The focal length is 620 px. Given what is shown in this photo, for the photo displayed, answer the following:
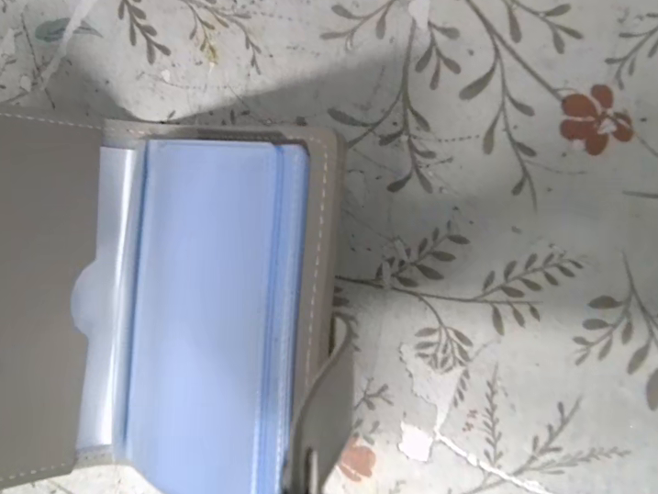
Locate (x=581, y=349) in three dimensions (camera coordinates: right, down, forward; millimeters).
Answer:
(71, 26, 181)

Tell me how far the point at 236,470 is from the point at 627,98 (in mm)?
141

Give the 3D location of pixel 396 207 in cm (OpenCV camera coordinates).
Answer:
(2.0, -1.2, 18.6)

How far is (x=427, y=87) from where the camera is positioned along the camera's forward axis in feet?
0.595

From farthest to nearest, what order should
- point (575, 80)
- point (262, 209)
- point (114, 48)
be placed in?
1. point (114, 48)
2. point (575, 80)
3. point (262, 209)

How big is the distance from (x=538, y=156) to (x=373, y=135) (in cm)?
4.8

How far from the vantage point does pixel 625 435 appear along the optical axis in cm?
18.1

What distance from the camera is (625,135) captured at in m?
0.174

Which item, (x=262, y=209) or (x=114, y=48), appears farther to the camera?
(x=114, y=48)

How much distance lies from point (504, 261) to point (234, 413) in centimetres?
8.6

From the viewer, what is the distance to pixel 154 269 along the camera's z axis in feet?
0.593

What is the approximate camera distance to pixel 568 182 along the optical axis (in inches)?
6.98

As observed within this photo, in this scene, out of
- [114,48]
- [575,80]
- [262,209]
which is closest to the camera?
[262,209]

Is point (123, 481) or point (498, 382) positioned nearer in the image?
point (498, 382)

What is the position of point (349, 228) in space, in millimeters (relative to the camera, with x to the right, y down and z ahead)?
(6, -6, 189)

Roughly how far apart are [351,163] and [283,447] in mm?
79

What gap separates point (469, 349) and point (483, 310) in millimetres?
11

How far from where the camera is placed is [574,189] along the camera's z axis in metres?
0.177

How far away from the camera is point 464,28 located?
178 mm

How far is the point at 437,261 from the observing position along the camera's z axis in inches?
7.30

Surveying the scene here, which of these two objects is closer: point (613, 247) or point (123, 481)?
point (613, 247)

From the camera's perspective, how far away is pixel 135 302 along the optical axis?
189 mm

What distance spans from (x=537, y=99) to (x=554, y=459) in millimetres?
96
